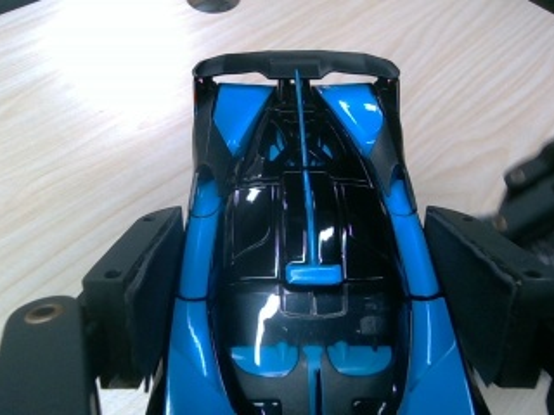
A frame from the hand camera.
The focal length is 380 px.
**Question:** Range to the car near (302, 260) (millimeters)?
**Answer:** Depth: 86 millimeters.

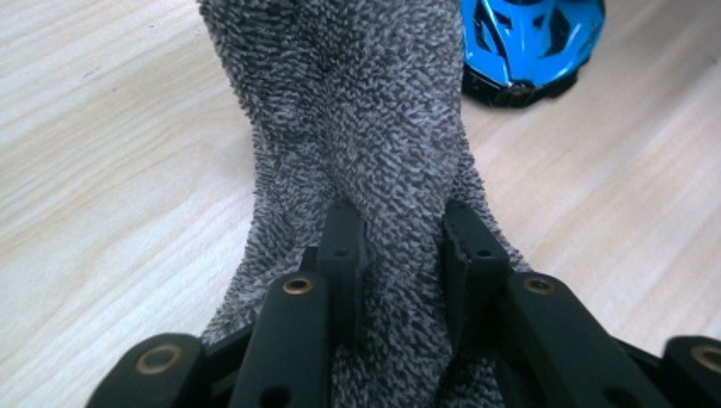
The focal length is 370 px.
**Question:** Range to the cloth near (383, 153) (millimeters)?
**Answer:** Depth: 78 millimeters.

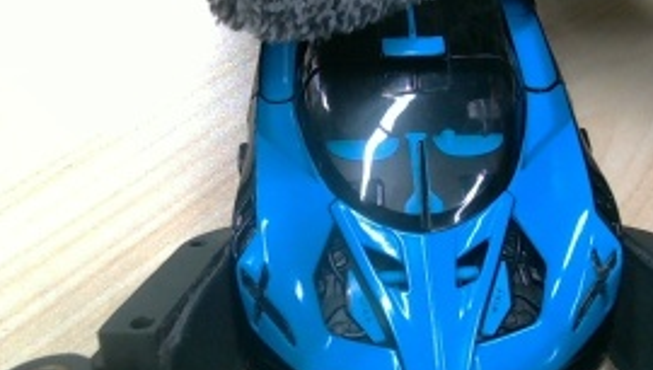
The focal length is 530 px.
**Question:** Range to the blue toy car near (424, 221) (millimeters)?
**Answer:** Depth: 81 millimeters.

